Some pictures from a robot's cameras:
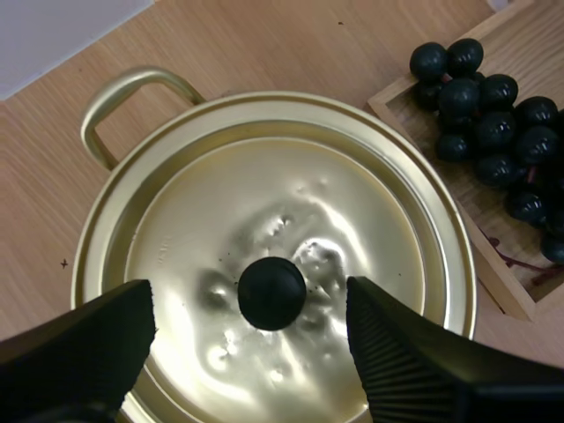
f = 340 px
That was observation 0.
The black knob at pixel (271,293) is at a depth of 12.1 cm.
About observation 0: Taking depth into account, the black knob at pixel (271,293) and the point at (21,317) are 19.3 cm apart.
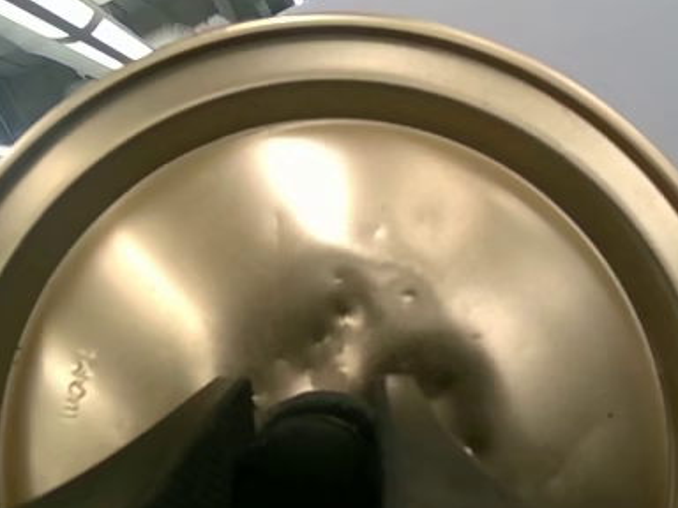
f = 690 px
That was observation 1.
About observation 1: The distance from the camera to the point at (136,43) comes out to 365.3 cm.
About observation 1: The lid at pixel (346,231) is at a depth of 15.2 cm.
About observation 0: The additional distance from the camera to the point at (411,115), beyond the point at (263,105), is 7.0 cm.
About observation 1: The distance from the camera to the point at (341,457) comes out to 11.3 cm.
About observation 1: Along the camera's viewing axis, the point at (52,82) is 395.6 cm out.
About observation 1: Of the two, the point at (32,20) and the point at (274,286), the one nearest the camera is the point at (274,286).
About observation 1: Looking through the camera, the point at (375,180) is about 15.3 cm away.
